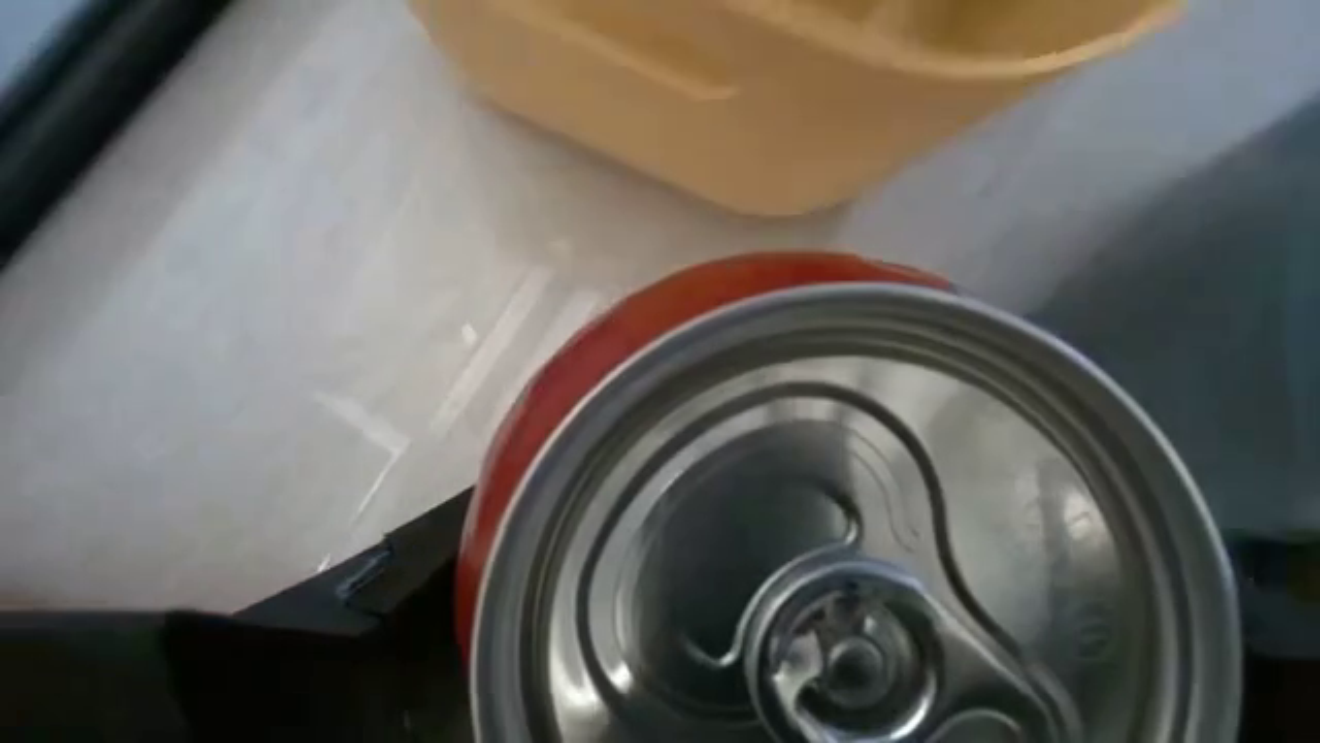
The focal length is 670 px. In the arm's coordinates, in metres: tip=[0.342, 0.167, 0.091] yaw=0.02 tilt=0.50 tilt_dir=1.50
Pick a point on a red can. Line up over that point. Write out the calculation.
Red can: at (828, 514)
Where the gripper would land: (727, 494)
Gap right in the image ≈ 0.003 m
Gap up in the image ≈ -0.001 m
Image right, in the arm's axes = (cos(yaw), sin(yaw)) = (cos(0.02), sin(0.02)) = (1.000, 0.020)
Image up, in the arm's axes = (-sin(yaw), cos(yaw)) = (-0.020, 1.000)
Move = gap right × image right + gap up × image up = 0.003 × (1.000, 0.020) + (-0.001) × (-0.020, 1.000) = (0.003, -0.001) m
Target = tip + move = (0.342, 0.167) + (0.003, -0.001) = (0.345, 0.166) m
Length of the move = √(0.003² + (-0.001)²) = 0.003 m
Lined up already (within 0.02 m)? 0.003 < 0.02, so yes
